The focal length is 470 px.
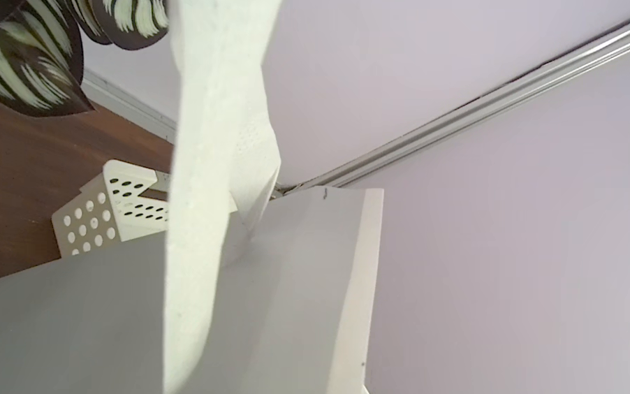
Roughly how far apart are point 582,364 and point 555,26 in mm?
495

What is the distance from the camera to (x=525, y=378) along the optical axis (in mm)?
732

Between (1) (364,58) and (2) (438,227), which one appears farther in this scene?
(2) (438,227)

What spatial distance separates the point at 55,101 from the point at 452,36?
2.047 ft

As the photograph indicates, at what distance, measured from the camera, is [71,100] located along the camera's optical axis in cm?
20.1

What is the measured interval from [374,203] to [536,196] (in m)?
0.677

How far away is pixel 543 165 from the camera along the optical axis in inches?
32.04

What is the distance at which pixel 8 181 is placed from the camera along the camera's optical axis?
0.429m

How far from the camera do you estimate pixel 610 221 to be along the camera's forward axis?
0.748 m

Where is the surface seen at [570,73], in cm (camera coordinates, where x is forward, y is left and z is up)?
(82.5, -43.6, 18.8)

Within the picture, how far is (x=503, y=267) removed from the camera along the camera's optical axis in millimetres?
796

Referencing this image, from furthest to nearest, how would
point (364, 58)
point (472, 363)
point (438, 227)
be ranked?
point (438, 227), point (472, 363), point (364, 58)

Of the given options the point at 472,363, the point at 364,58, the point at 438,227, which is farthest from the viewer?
the point at 438,227

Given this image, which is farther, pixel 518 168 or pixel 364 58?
pixel 518 168

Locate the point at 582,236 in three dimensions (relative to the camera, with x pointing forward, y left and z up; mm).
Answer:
(758, -444, -64)

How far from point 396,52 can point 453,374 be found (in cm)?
49.9

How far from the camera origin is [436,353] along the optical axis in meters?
0.801

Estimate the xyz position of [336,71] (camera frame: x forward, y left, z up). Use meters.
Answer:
(0.710, -0.033, 0.159)

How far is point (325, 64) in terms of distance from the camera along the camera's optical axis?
27.29 inches

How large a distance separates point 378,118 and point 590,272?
426 millimetres

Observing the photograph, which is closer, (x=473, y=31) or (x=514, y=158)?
(x=473, y=31)

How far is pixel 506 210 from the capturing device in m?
0.820

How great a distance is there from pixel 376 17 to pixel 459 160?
0.335 meters
